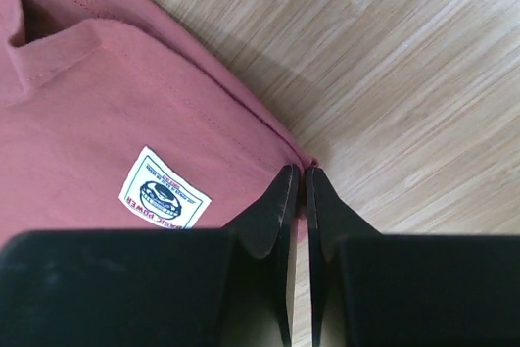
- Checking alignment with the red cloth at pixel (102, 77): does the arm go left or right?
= left
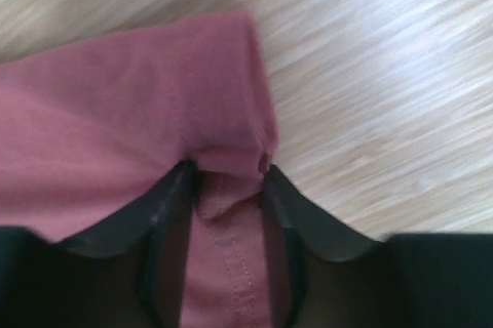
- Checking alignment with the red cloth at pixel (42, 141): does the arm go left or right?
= left
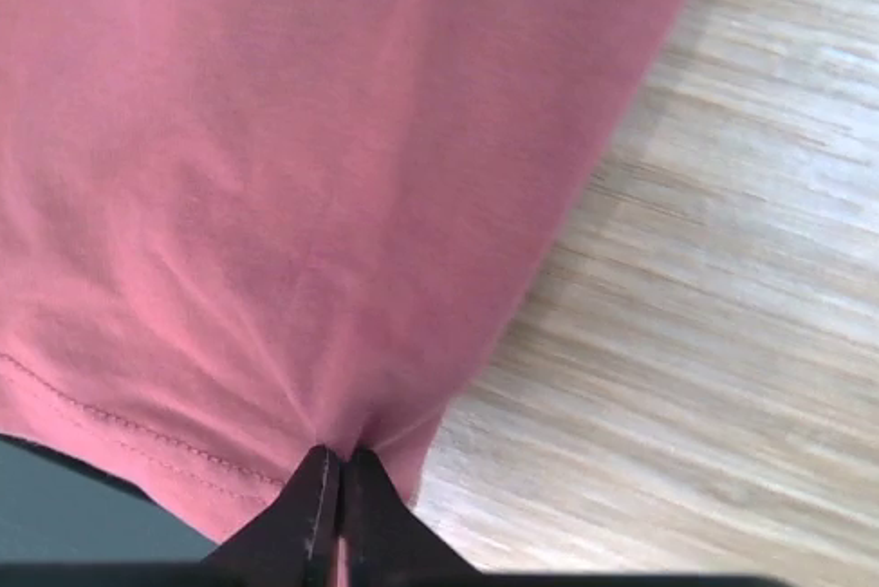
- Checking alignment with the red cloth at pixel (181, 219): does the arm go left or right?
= left
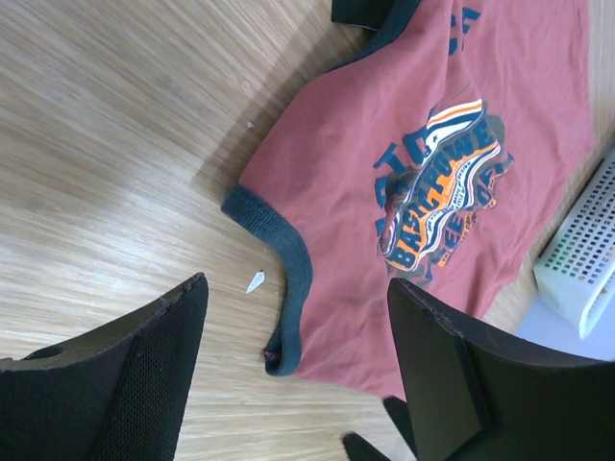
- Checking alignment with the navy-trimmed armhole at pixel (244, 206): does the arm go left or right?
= left
